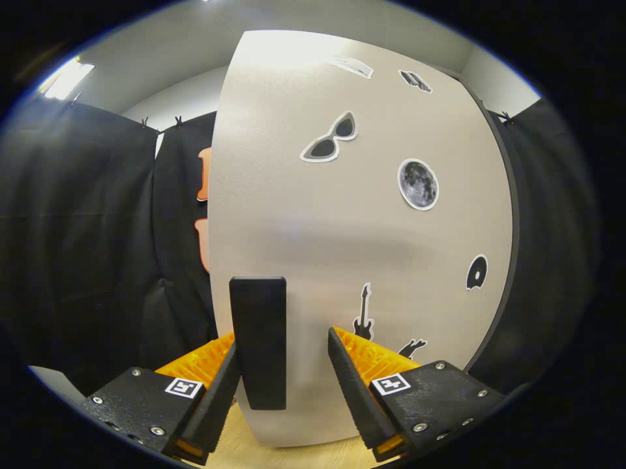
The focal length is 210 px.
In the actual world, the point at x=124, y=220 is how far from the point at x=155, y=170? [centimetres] Roughly 37.9 cm
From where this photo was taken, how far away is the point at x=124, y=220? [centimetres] Roughly 68.6 cm
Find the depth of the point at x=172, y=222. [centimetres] Roughly 83.3 cm
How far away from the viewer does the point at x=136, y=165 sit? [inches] Roughly 30.0 in
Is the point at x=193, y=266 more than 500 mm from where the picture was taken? Yes
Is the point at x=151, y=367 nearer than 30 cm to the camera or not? No
